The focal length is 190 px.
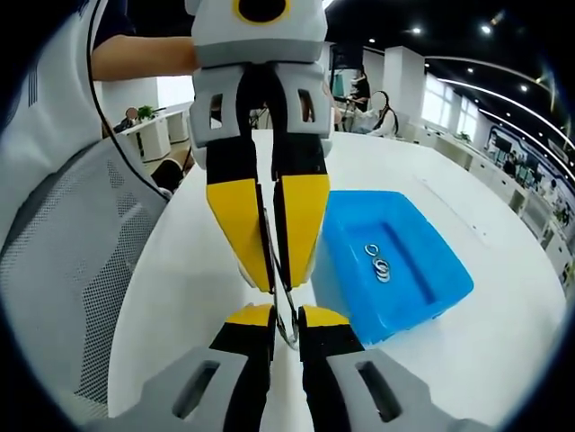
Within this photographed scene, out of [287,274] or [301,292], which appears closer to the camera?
[287,274]

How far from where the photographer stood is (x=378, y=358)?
0.167 ft

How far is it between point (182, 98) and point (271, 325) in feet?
16.35

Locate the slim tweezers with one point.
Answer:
(292, 341)

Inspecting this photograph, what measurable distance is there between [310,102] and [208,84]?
0.06 meters

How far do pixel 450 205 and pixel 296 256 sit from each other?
1.488 ft

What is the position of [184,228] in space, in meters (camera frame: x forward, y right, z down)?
(0.237, -0.146, 0.011)

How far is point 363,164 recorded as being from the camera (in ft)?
1.52

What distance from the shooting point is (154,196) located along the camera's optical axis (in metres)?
0.27

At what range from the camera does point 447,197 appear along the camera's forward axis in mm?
360

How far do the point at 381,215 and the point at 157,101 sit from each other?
5295 mm

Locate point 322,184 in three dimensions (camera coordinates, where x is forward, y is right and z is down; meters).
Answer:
(0.081, 0.015, -0.016)

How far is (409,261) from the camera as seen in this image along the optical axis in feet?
0.65

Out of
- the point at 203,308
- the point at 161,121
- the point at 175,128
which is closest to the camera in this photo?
the point at 203,308

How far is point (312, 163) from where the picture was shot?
0.270 feet

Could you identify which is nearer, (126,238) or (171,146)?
(126,238)

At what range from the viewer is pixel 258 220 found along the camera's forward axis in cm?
7.6

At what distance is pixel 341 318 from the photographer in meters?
0.09
